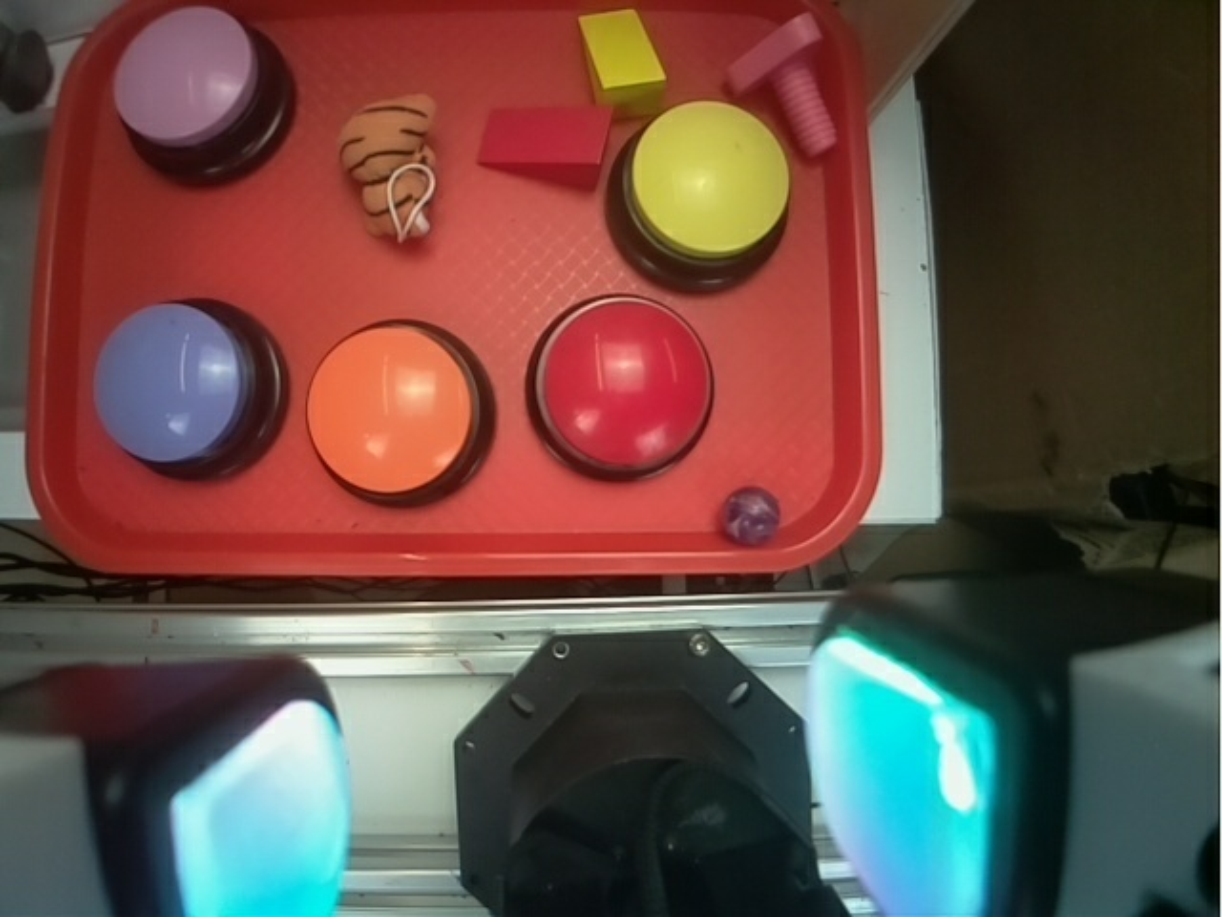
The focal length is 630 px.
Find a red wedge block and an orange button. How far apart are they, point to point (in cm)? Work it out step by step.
Red wedge block: pixel (548, 146), depth ≈ 28.9 cm
Orange button: pixel (392, 409), depth ≈ 25.6 cm
Gap across the image ≈ 14.1 cm
Depth gap = 28.9 - 25.6 = 3.3 cm
Distance = √(gap across the image² + depth gap²) = √(14.1² + 3.3²) = 14.5 cm
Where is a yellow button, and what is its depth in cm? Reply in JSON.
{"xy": [707, 180], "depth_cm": 26.5}
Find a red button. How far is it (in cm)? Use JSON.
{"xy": [623, 383], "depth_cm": 26.4}
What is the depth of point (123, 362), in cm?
25.3
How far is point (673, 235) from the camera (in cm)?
26.7
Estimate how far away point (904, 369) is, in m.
0.31
